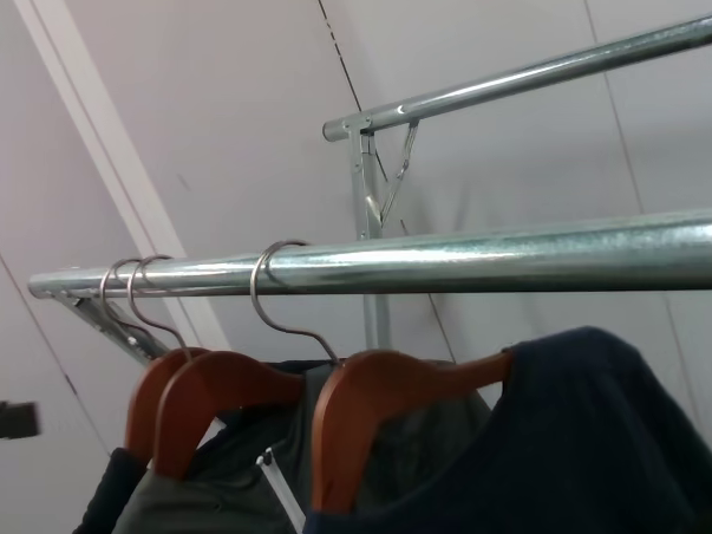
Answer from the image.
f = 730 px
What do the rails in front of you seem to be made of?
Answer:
They seem to be made of shiny, silvery metal.
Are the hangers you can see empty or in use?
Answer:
They are in use, with dark clothes hanging on them.
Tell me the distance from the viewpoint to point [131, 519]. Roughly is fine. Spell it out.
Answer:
Four hundred ninety-five millimetres
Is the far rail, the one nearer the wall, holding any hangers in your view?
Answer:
No, none in view.
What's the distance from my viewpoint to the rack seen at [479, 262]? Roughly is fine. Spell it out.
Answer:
Two hundred ninety millimetres
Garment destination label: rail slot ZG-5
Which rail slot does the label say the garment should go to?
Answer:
The label says the garment should go to rail slot ZG-5.
